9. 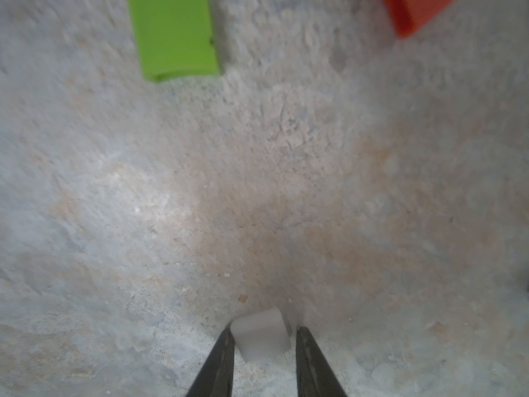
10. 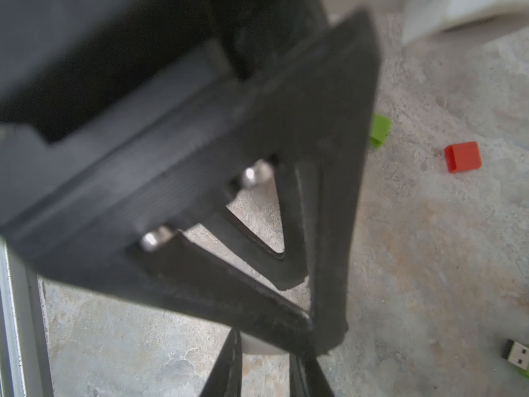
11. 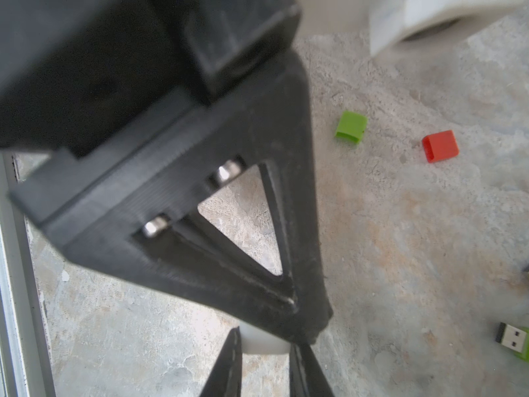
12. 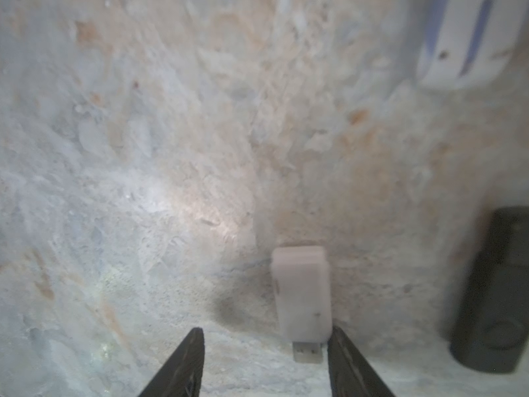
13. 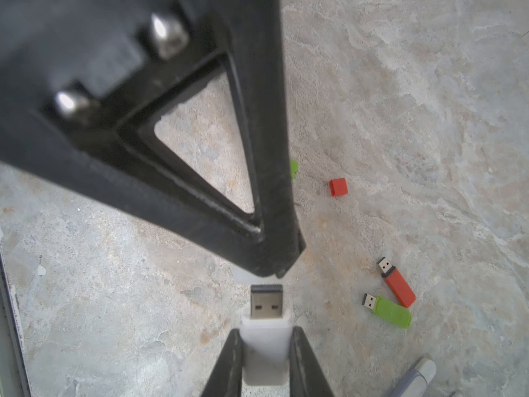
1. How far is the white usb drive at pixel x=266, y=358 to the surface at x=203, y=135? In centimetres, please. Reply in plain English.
They're about 20.8 cm apart.
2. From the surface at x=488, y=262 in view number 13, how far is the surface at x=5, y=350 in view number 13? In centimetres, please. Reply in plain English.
About 49.6 cm.
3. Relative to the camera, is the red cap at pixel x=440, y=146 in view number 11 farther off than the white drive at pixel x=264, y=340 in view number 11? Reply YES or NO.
YES
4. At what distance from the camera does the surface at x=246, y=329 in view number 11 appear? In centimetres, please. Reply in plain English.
8.6 cm from the camera.
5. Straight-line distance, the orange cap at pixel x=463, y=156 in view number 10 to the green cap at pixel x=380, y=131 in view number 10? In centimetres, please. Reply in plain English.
Best guess: 5.5 cm.
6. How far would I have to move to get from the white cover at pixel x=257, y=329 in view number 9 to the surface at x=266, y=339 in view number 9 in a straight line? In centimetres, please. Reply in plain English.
Close to 0.6 cm.
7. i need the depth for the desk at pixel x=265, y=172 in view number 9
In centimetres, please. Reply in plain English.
Estimated at 7.3 cm.
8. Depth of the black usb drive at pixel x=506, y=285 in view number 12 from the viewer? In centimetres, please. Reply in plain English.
Estimated at 6.7 cm.
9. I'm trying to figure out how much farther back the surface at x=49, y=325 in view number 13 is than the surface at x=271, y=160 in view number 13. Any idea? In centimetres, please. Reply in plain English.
The surface at x=49, y=325 in view number 13 is farther by 12.5 cm.
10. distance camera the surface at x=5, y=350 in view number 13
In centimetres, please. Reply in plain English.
Maybe 17.4 cm.
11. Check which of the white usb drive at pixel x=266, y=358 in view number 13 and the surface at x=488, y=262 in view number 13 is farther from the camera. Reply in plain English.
The surface at x=488, y=262 in view number 13 is further away.
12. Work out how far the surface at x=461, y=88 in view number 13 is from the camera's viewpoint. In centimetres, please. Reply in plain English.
31.6 cm or so.
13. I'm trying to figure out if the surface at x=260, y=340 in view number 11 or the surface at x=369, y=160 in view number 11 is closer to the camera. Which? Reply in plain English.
It's the surface at x=260, y=340 in view number 11.
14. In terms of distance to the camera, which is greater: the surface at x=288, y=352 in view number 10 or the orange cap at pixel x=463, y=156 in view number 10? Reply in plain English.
the orange cap at pixel x=463, y=156 in view number 10
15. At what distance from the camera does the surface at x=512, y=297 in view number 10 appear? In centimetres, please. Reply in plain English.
Roughly 14.0 cm.
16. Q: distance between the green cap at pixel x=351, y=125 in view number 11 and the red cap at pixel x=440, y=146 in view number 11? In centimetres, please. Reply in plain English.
6.0 cm
